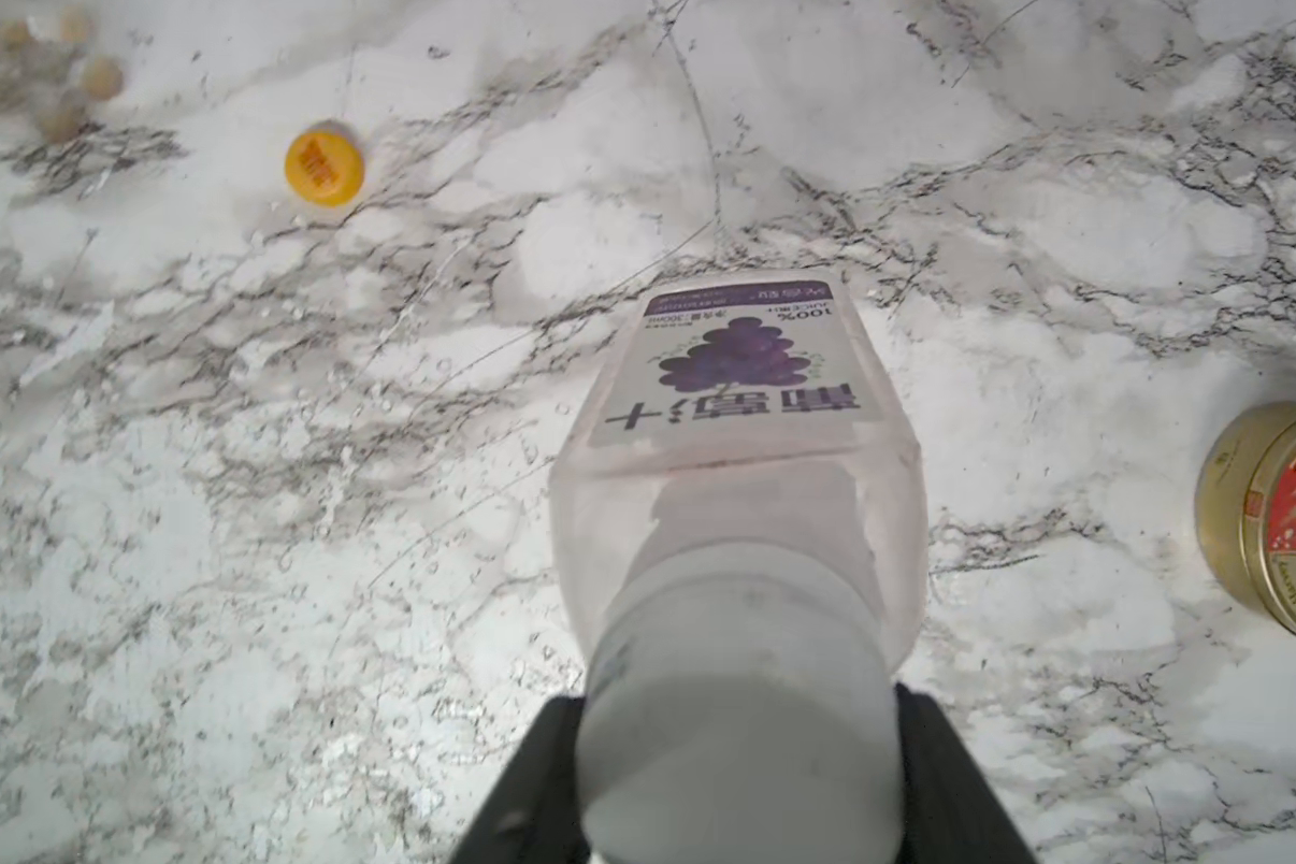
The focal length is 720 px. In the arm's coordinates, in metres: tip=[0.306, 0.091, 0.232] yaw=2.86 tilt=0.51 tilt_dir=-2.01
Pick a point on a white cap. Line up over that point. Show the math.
White cap: at (742, 781)
Going straight down, the gripper lands at: (760, 747)
Error right in the image: about -0.004 m
Error up in the image: about 0.006 m, ignoring height (the point only appears below the landing spot because of the viewpoint)
Image right, in the arm's axes = (cos(yaw), sin(yaw)) = (cos(2.86), sin(2.86)) = (-0.961, 0.278)
Image up, in the arm's axes = (-sin(yaw), cos(yaw)) = (-0.278, -0.961)
Move = error right * image right + error up * image up = -0.004 * (-0.961, 0.278) + 0.006 * (-0.278, -0.961) = (0.002, -0.007) m
Target = tip + move = (0.306, 0.091) + (0.002, -0.007) = (0.308, 0.084) m
Length of the move = sqrt(0.002^2 + (-0.007)^2) = 0.007 m
Already lined up (within 0.02 m)? 0.007 < 0.02, so yes
